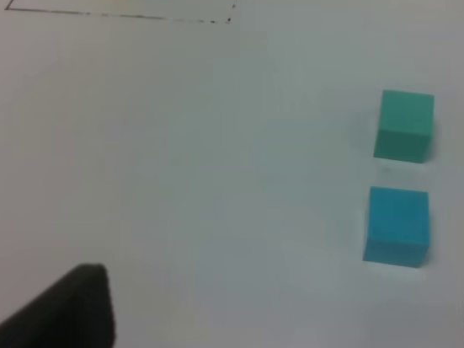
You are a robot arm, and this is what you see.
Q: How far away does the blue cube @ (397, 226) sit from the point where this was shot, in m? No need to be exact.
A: Roughly 0.34 m from the viewpoint.
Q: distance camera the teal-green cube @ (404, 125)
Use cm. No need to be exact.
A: 38 cm, roughly.
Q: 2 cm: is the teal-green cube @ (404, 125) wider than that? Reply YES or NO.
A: YES
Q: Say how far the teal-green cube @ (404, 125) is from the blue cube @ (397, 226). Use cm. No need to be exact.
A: Somewhere around 8 cm.
